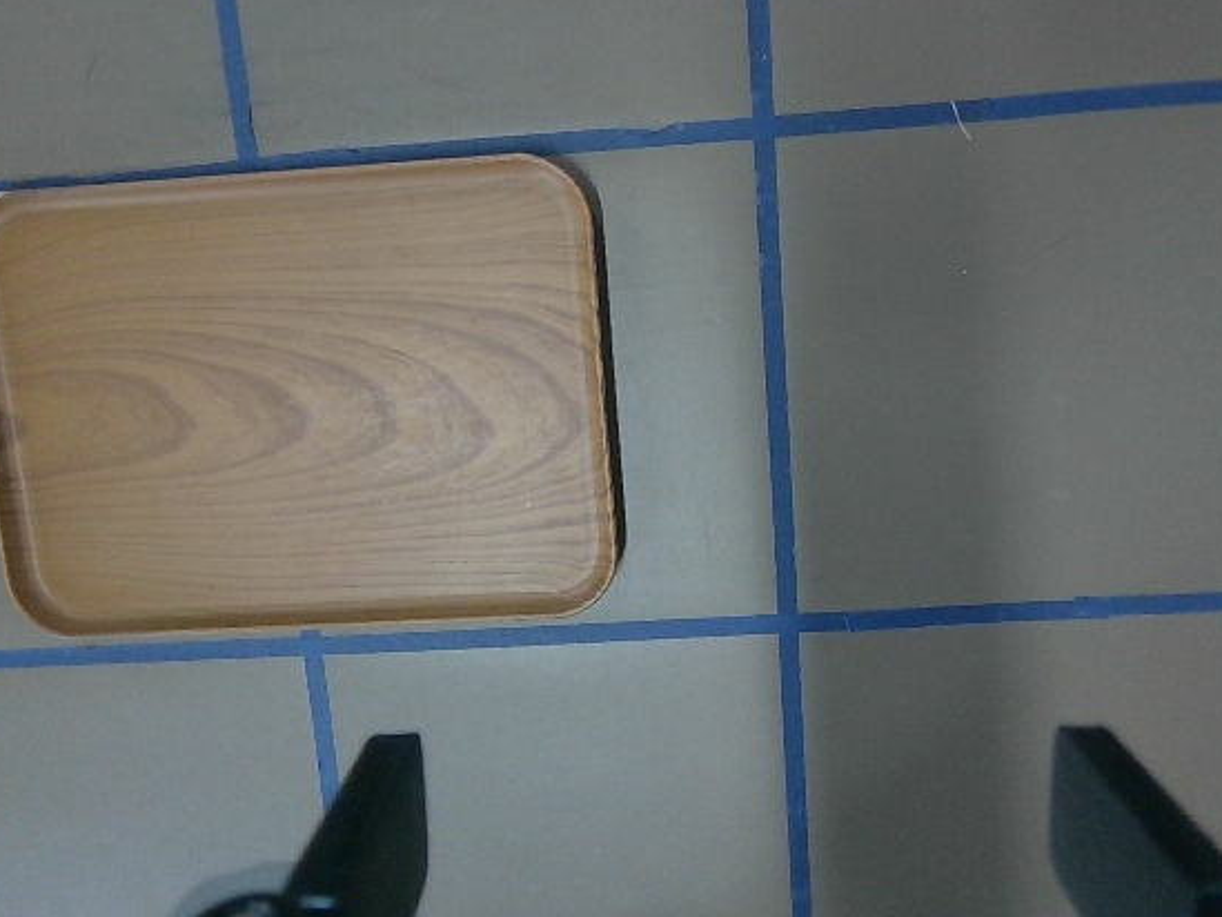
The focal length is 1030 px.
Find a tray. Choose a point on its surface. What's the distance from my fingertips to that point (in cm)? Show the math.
Where the fingertips would meet: pixel (731, 755), depth ≈ 16.0 cm
Tray: pixel (286, 395), depth ≈ 49.7 cm
Forward = object depth - fingertip depth = 49.7 - 16.0 = 33.7 cm
Right of the fingertips ≈ -19.0 cm
Down from the fingertips ≈ -5.2 cm
Total distance = √(forward² + right² + down²) = √(33.7² + (-19.0)² + (-5.2)²) = 39.0 cm
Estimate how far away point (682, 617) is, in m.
0.51
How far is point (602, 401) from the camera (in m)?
0.48
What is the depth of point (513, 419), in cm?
49.2
